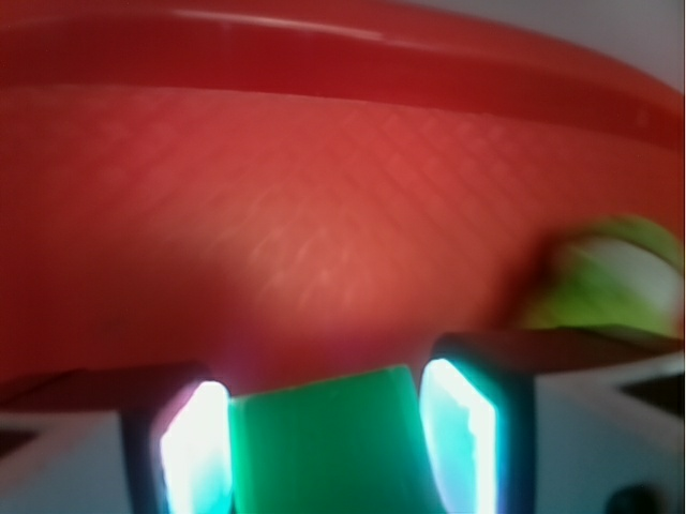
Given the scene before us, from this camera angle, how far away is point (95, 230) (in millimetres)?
85

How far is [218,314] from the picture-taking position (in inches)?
3.58

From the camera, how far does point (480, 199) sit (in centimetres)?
11.3

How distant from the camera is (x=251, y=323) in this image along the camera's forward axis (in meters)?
0.093

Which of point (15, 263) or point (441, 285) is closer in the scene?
point (15, 263)

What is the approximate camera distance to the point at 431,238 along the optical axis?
0.108m

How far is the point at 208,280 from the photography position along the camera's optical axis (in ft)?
0.298

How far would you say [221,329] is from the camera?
0.298 ft

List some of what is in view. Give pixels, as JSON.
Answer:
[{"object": "green block", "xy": [324, 434]}]

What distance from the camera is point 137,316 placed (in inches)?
3.38

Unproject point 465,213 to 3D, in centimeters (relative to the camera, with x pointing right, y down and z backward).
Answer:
(4.4, -1.5, -11.1)

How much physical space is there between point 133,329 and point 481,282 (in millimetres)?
101

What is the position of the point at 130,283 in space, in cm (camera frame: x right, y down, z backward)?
(-4.8, 0.5, -8.6)

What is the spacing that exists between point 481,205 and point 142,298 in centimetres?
10.3

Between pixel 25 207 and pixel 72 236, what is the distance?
1.4 cm

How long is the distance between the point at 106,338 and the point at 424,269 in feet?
0.289
